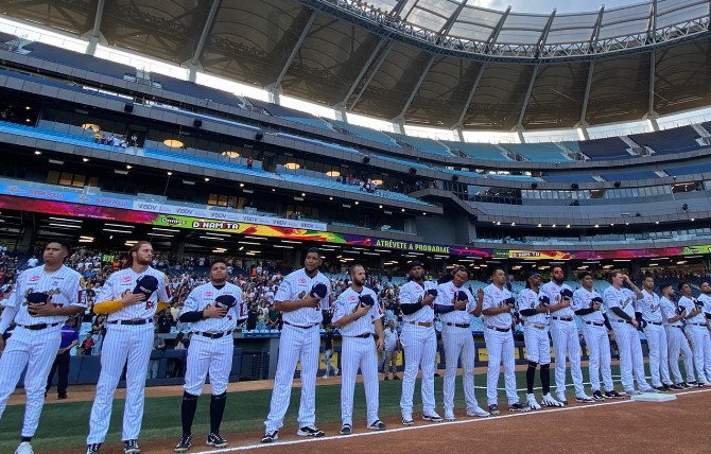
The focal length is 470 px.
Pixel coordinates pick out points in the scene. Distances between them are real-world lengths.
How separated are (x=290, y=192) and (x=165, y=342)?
1626cm

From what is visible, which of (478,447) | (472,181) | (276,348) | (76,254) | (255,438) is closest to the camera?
(478,447)

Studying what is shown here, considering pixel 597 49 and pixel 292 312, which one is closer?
pixel 292 312

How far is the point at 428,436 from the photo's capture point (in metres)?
5.56

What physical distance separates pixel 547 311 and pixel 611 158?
131 ft

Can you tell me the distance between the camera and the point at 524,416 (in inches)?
272

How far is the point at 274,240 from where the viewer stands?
27.7 meters

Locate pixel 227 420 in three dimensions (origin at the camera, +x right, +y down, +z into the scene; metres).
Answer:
(-1.87, 2.84, 7.64)

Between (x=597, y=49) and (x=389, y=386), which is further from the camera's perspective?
(x=597, y=49)

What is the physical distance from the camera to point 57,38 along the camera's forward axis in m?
33.9

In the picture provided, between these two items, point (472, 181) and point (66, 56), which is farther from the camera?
point (472, 181)

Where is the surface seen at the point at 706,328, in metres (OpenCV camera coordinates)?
(7.85, 2.23, 10.16)

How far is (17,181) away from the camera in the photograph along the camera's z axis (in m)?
21.5

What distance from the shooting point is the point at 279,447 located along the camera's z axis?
5352 mm

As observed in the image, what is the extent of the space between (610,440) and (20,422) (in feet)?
26.3

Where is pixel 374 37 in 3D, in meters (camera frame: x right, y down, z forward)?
(1.52, -14.78, 35.05)

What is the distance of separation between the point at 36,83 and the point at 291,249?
628 inches

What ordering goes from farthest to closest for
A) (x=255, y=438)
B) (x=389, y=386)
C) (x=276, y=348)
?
(x=276, y=348) > (x=389, y=386) > (x=255, y=438)

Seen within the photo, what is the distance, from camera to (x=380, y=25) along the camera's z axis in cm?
3228

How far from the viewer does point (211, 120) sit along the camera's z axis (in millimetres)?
29377

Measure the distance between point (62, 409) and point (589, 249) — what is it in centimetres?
3357

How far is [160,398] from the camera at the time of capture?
10493 millimetres

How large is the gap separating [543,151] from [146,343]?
45233 millimetres
